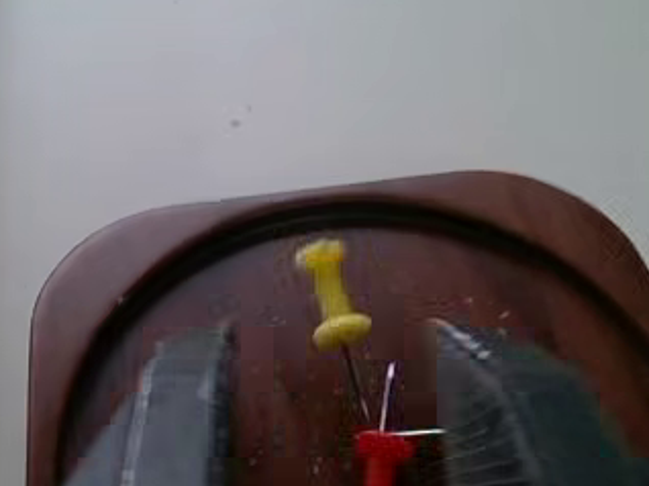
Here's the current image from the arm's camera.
In camera coordinates, the yellow pushpin at column 329, row 297 has a depth of 110 mm.
The small dark reddish-brown tray at column 586, row 241 has a depth from the camera of 130 mm.
Ranking the surface at column 125, row 354 and the surface at column 370, row 15 by depth, the farther comes out as the surface at column 370, row 15.
The image puts the surface at column 376, row 370 at a depth of 106 mm.
Measured from the camera, the closer of the red pushpin at column 376, row 480 and the surface at column 196, row 413 is the surface at column 196, row 413.
The camera sees the surface at column 45, row 76 at a depth of 156 mm.
In camera coordinates, the surface at column 41, row 192 has a depth of 137 mm.
